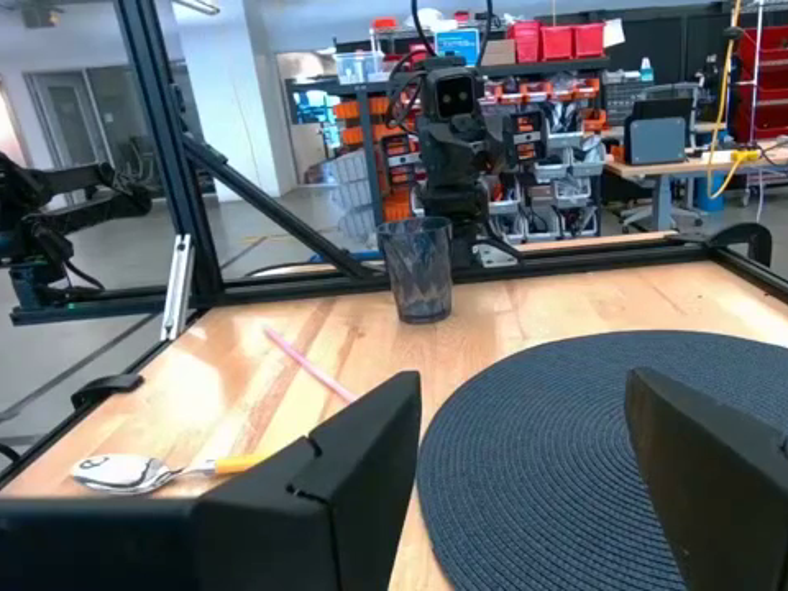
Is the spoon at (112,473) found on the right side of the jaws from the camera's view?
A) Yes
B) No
B

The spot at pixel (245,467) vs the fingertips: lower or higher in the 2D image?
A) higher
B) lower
B

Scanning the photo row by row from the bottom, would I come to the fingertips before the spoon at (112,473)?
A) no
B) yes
A

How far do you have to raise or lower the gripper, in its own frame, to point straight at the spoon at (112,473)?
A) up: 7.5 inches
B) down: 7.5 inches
B

